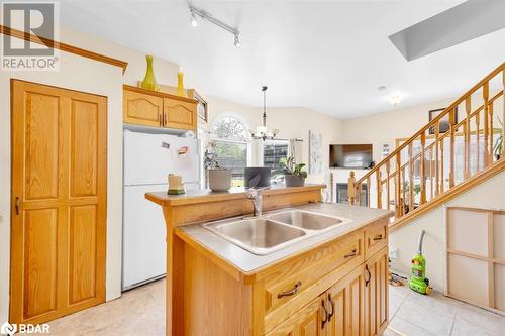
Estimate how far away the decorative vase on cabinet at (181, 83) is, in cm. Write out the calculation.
Opposite edges: (178, 71), (182, 96)
Actual size ~ 32.6 cm
Size in the image = sqrt((182 - 178)**2 + (96 - 71)**2) = 25 px
Focal length ~ 220 px
Depth = focal length * actual size / size in the image = 220 * 32.6 / 25 = 286.9 cm
